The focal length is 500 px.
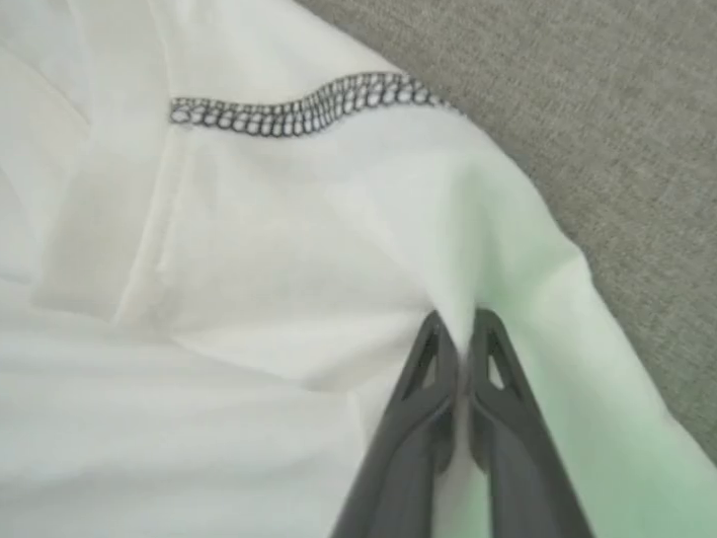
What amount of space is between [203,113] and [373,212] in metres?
0.04

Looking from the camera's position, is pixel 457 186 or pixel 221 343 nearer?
pixel 457 186

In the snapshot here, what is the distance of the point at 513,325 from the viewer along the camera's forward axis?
0.10m

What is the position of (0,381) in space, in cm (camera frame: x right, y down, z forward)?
(-7.8, 2.5, 12.7)

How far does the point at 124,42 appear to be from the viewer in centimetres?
12.2

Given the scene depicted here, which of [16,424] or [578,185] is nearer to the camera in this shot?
[578,185]

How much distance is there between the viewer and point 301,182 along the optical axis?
0.11 metres

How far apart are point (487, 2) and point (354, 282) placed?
0.07m

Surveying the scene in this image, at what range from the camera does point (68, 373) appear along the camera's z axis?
0.403ft

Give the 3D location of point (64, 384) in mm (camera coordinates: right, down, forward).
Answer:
(-63, 25, 123)

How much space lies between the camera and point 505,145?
0.344 ft

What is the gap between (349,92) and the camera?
0.348 feet

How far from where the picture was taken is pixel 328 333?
0.11 m

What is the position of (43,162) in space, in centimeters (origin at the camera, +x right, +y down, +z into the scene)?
(-7.0, -2.4, 12.7)

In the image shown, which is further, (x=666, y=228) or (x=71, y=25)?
(x=71, y=25)

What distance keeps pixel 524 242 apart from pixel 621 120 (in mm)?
37

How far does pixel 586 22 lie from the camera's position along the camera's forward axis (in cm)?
10.3

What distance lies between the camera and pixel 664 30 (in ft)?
0.32

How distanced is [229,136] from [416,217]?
0.152 ft

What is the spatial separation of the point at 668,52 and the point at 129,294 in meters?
0.13
